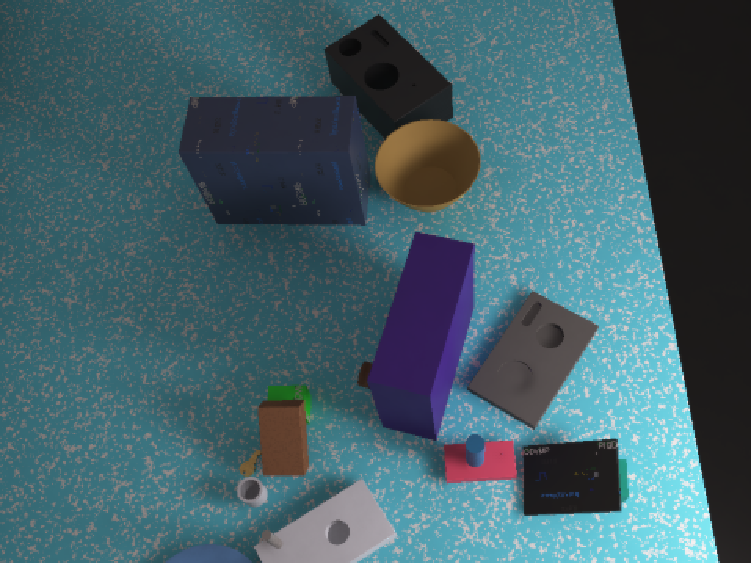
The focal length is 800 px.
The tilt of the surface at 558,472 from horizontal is 22°.
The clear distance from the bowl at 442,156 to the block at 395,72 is 1 centimeter.
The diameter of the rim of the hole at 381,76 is 5 centimeters.
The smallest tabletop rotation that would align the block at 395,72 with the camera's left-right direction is 54°.
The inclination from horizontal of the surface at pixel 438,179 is 0°.
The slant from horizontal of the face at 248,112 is 0°.
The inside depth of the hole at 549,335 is 1 centimeter.
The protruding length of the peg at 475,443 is 6 centimeters.
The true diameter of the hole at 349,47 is 3 centimeters.
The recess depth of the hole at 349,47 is 2 centimeters.
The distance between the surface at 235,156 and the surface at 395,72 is 30 centimeters.
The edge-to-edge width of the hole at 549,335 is 4 centimeters.
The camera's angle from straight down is 29°.
